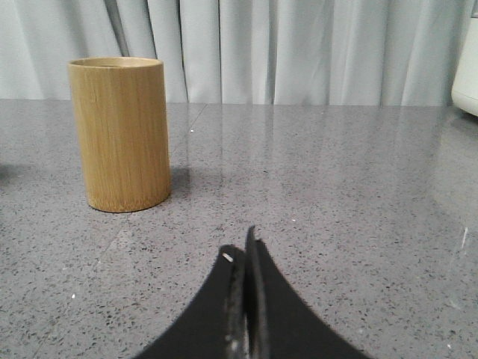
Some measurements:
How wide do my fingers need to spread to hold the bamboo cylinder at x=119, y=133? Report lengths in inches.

About 3.0 in

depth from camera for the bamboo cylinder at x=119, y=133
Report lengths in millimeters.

About 311 mm

